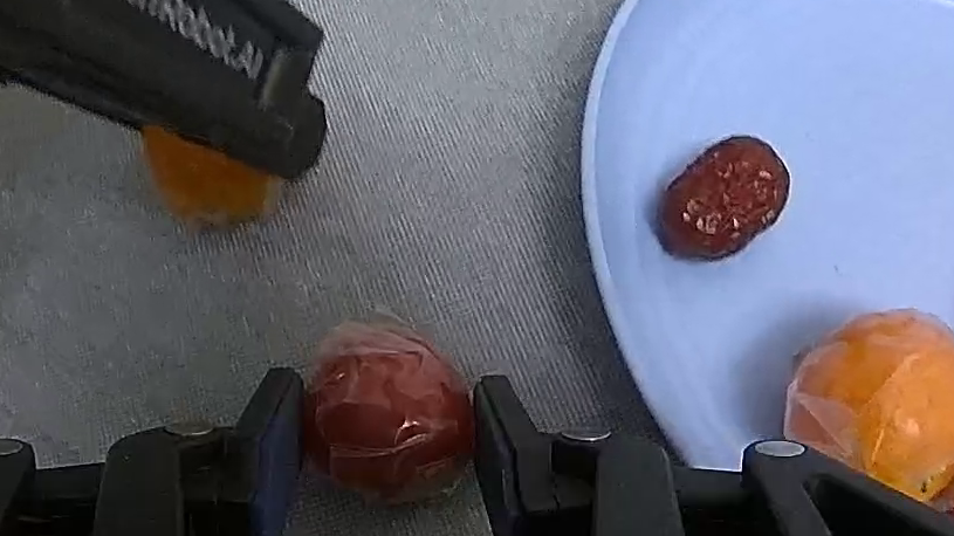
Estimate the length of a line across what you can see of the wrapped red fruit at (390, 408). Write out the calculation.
Actual size ≈ 2.9 cm
Edges: (386, 501), (395, 327)
Apparent size = √((395 − 386)² + (501 − 327)²) = 174 px
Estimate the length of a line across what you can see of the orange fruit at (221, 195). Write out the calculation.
Actual size ≈ 2.9 cm
Edges: (146, 165), (266, 213)
Apparent size = √((266 − 146)² + (213 − 165)²) = 129 px
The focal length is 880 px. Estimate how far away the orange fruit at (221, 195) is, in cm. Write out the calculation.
Distance = focal length × actual size ÷ apparent size = 880 × 2.9 ÷ 129 = 19.8 cm
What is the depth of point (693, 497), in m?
0.088
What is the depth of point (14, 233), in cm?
21.3
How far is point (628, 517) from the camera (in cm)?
7.8
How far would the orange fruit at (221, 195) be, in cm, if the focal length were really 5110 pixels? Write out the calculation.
Distance = focal length × actual size ÷ apparent size = 5110 × 2.9 ÷ 129 = 114.9 cm
